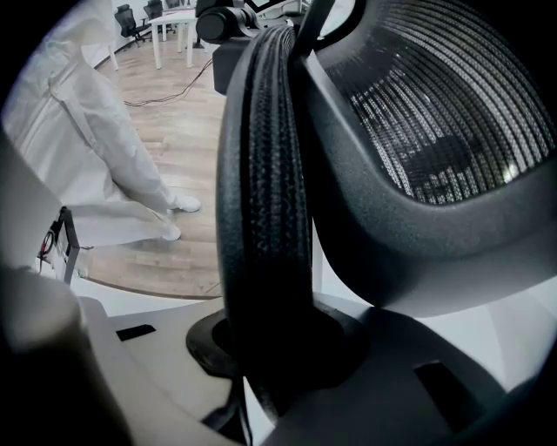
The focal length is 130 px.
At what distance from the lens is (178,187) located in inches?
32.33

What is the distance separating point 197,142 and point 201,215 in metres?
0.643

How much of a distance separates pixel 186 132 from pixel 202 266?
112.7 cm

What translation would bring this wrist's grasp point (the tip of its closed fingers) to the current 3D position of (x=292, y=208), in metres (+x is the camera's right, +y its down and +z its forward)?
(0.013, -0.059, -0.047)

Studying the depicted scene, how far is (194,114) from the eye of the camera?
914mm

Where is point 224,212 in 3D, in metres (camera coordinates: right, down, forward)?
(-0.023, -0.004, 0.054)

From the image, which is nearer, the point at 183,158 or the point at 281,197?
the point at 281,197

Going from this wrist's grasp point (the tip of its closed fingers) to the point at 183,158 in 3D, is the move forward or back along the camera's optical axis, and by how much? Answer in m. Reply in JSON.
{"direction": "forward", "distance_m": 0.746}

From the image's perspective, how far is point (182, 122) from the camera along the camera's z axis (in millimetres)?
863

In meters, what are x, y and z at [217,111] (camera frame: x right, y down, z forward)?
(-0.619, -1.111, 1.009)

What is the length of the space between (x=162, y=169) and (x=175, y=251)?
2.094ft

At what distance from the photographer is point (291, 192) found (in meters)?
0.060

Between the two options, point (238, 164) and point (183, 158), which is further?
point (183, 158)

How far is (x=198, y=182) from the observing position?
34.87 inches

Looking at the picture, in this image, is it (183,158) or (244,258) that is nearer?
(244,258)

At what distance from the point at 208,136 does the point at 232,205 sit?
131.2 centimetres

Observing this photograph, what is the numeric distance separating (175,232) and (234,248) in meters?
0.992

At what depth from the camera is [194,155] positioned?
89.0 cm

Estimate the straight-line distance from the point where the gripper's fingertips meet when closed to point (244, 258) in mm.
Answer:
64

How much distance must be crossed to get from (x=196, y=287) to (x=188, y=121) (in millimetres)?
1404

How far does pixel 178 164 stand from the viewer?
835 mm

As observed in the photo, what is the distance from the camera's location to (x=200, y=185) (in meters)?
0.889

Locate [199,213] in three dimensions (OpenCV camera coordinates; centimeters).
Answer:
(-57.3, -6.1, 86.5)

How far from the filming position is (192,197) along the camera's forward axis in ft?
2.801
